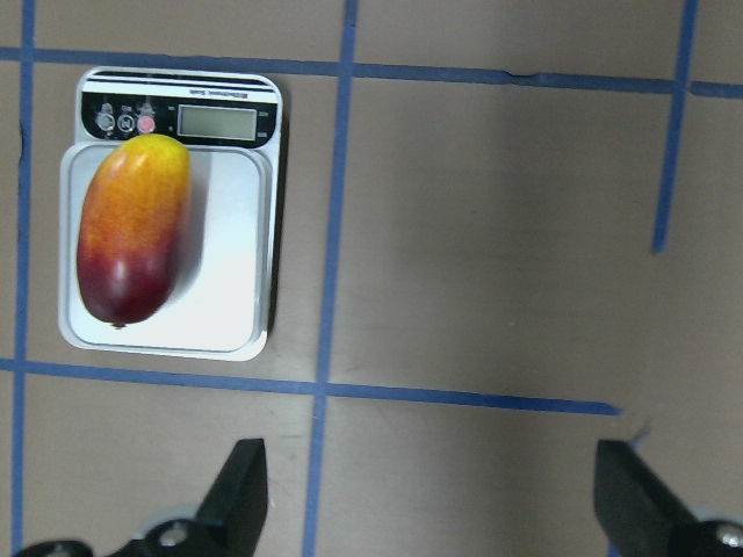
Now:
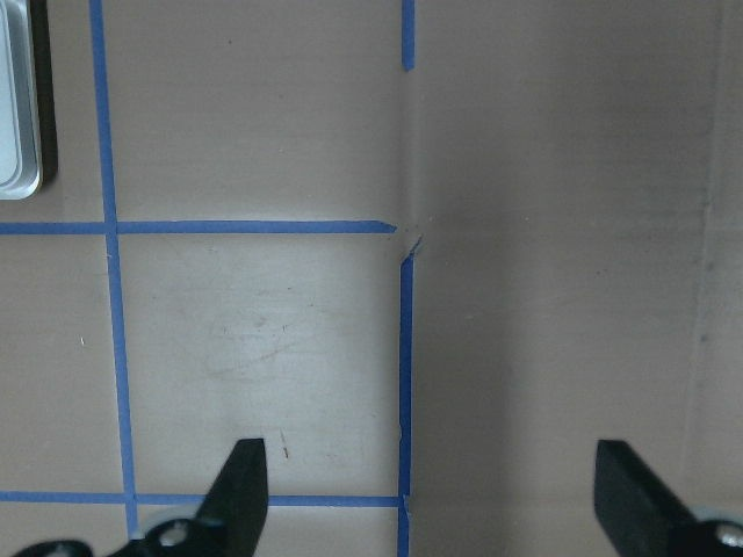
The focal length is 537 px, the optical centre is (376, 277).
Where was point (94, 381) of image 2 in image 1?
hidden
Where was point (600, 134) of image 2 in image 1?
out of view
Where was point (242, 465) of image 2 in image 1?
on the gripper
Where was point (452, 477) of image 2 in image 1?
out of view
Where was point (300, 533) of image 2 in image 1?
out of view
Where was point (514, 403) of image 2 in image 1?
out of view
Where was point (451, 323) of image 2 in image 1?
hidden
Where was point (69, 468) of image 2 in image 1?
out of view
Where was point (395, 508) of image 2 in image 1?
out of view
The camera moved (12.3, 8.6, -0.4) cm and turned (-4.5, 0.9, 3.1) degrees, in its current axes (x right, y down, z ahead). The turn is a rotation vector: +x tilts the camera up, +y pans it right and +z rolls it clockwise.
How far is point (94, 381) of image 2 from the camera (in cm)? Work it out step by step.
Match in image 1: hidden, so can't triangulate
Depth: about 45.2 cm
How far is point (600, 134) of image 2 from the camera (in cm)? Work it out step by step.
Match in image 1: out of view, so can't triangulate
Depth: about 42.1 cm
